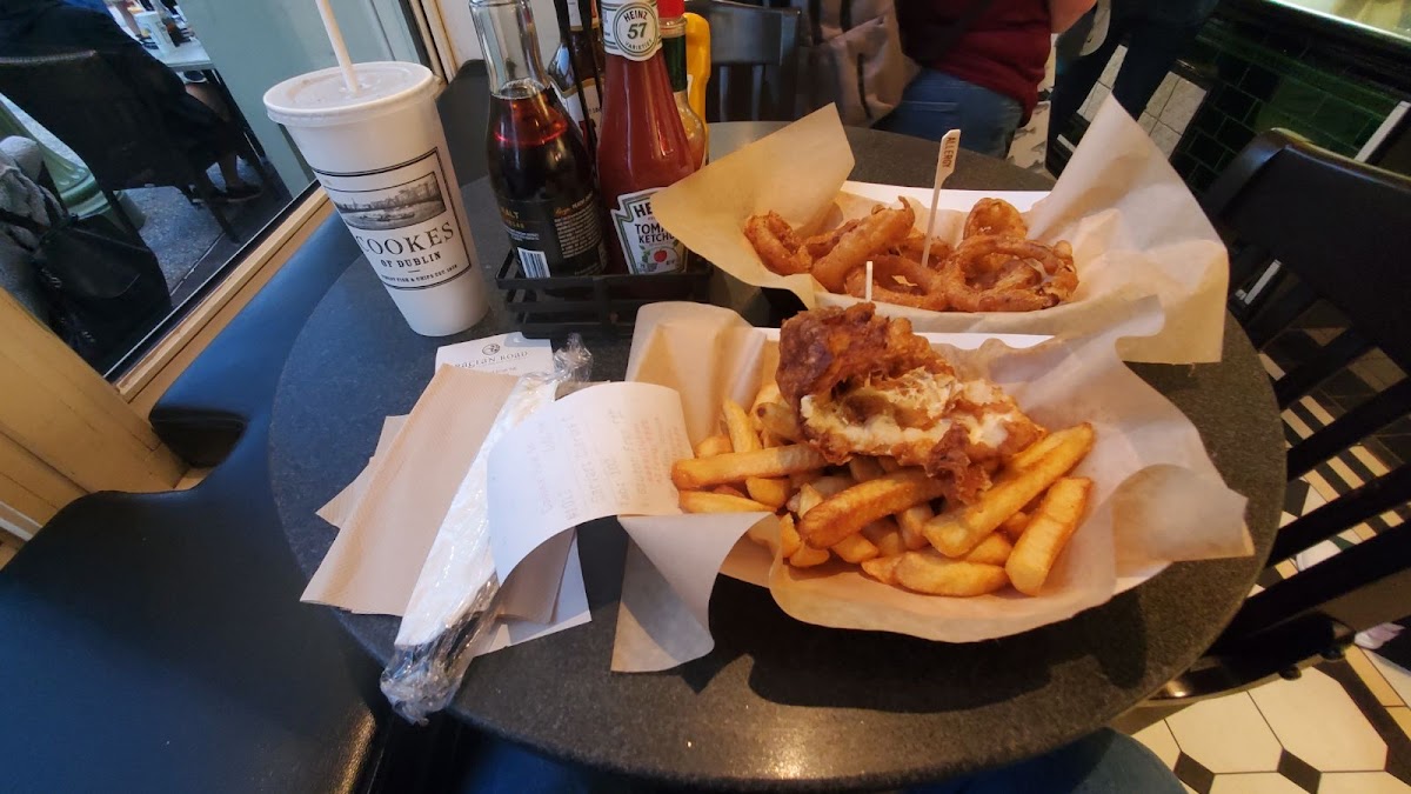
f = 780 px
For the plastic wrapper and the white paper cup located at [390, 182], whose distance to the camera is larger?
the white paper cup
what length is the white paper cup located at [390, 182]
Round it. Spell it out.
seventeen centimetres
